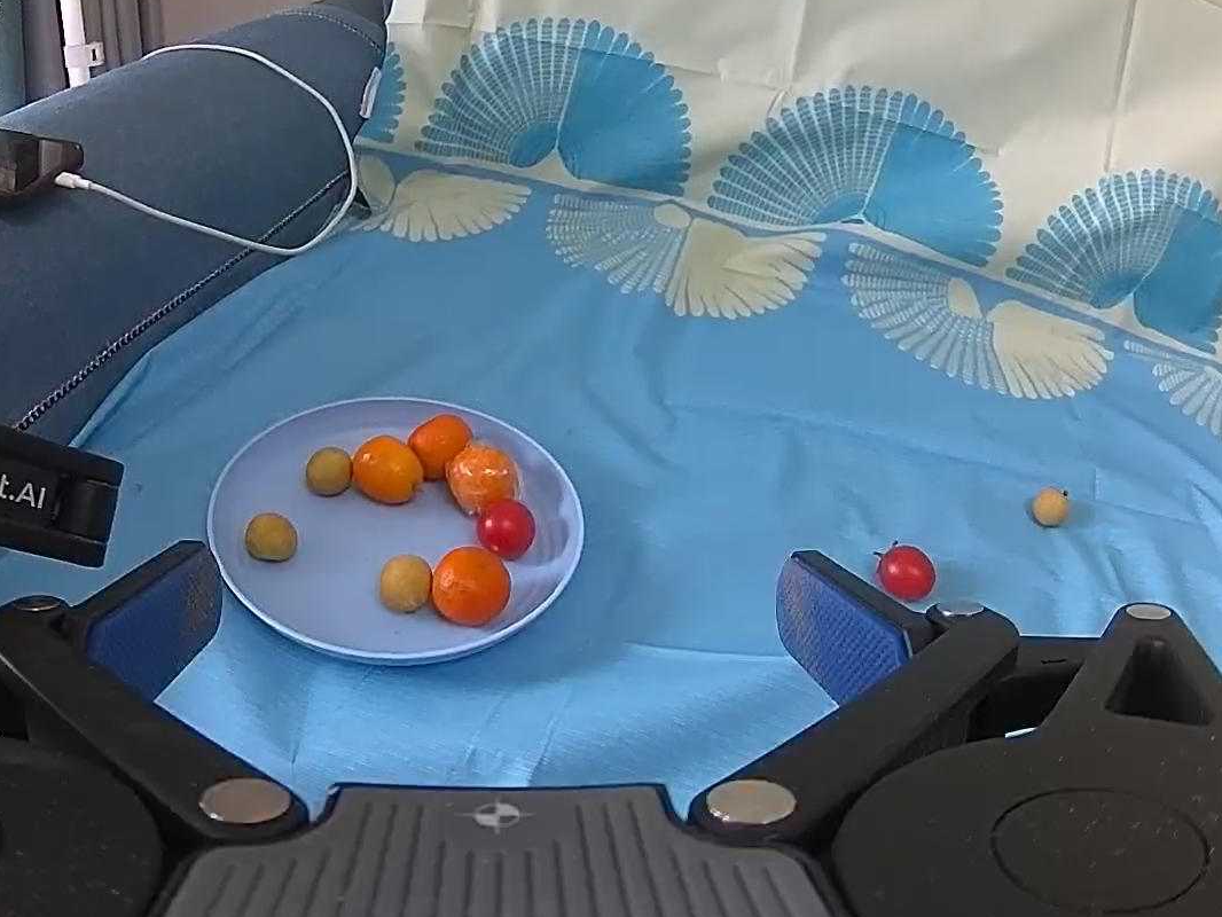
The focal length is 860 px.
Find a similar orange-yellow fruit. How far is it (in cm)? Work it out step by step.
Location: (384, 464)
Opposite edges: (356, 450), (416, 490)
Size in the image = √((416 − 356)² + (490 − 450)²) = 72 px
Actual size ≈ 4.1 cm
Depth = focal length × actual size / size in the image = 860 × 4.1 / 72 = 49.0 cm
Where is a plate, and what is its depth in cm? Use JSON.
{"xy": [321, 598], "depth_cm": 41.3}
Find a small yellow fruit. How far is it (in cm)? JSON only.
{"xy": [269, 537], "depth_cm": 42.7}
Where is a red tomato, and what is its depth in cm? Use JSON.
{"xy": [506, 526], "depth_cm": 44.4}
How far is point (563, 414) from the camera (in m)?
0.56
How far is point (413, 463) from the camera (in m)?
0.47
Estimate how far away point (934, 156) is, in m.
0.69
